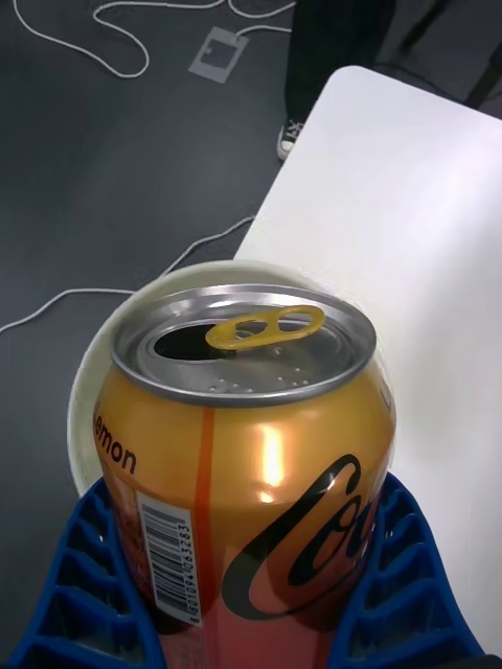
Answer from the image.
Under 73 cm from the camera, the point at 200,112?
No
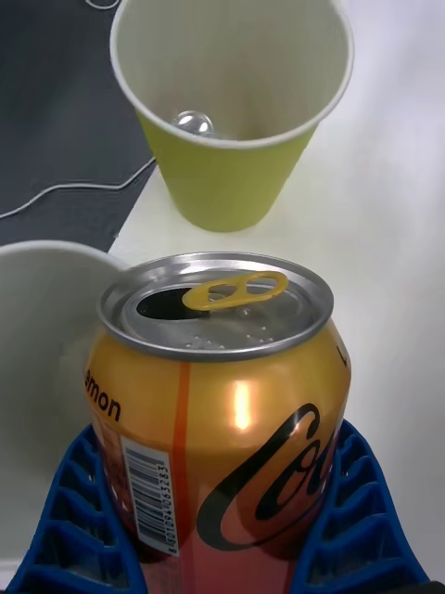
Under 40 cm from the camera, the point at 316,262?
No
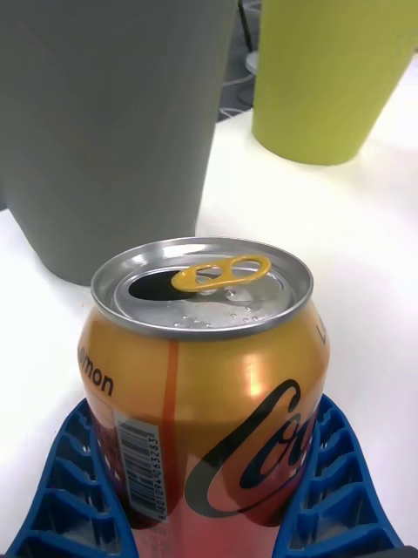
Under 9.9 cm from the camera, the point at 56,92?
No
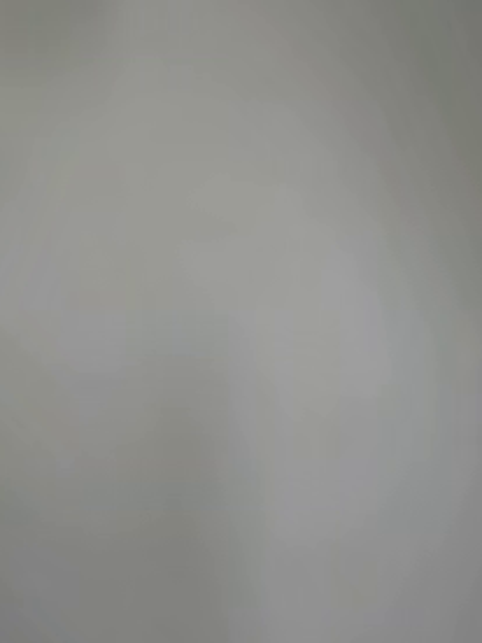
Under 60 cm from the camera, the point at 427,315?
Yes
